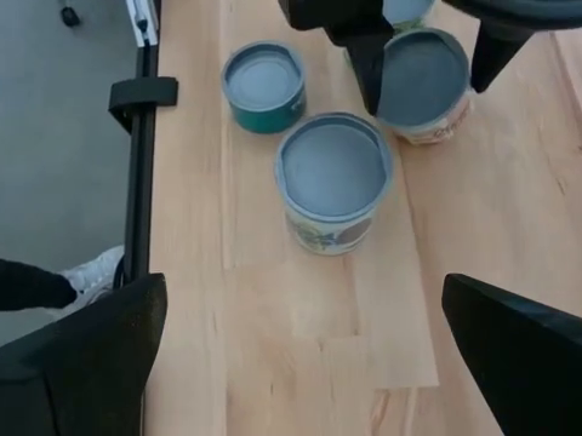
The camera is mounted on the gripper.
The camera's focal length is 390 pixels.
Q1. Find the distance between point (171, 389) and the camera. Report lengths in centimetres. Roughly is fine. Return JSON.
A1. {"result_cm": 26}

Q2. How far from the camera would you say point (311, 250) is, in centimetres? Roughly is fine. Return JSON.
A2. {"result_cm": 28}

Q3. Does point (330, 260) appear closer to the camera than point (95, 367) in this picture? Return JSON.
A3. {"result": false}

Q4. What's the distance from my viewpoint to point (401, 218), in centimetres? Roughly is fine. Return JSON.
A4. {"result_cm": 29}

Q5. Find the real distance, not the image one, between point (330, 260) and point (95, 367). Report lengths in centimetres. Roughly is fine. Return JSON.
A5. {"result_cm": 22}

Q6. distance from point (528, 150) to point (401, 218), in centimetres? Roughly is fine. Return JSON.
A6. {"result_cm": 11}

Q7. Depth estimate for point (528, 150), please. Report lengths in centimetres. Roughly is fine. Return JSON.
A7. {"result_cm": 30}

